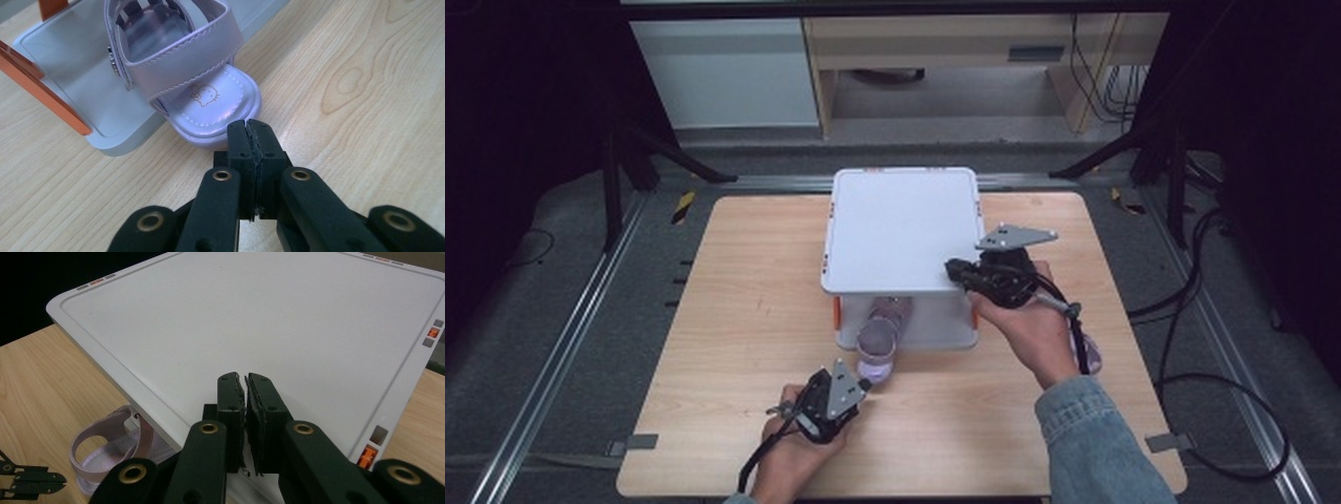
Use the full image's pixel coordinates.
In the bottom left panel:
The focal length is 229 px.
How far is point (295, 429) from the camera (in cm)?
6.7
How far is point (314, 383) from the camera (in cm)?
12.0
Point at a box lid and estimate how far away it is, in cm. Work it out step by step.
Location: (272, 331)
Endpoints: (73, 337), (426, 362)
Apparent size = sqrt((426 - 73)^2 + (362 - 337)^2) = 354 px
True size ≈ 21.2 cm
Distance = focal length * true size / apparent size = 229 * 21.2 / 354 = 13.7 cm
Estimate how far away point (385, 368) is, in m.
0.12
